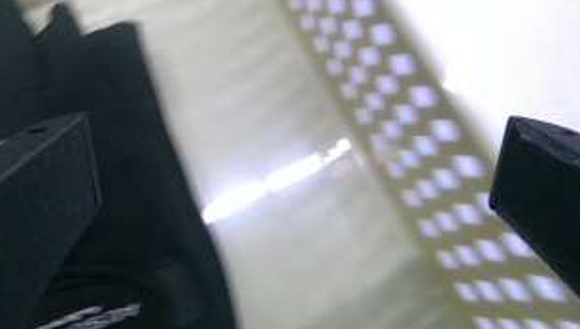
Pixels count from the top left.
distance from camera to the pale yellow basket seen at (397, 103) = 6.8 in.
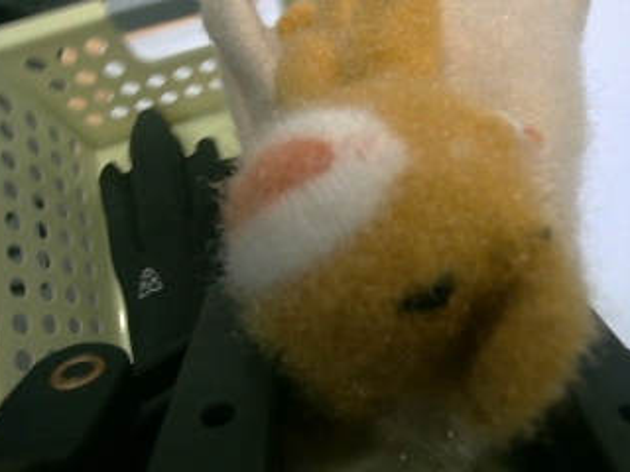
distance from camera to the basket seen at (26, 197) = 8.1 in.
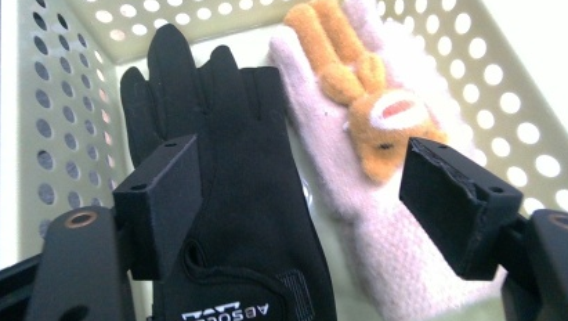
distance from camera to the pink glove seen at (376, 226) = 5.5 in.
